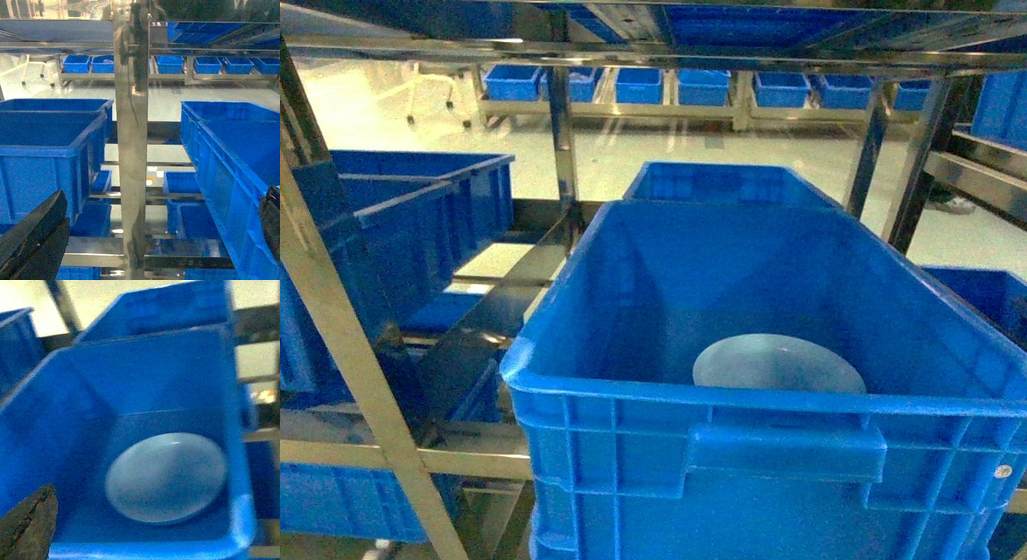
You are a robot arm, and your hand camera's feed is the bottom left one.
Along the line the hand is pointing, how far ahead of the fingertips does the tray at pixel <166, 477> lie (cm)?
~33.5 cm
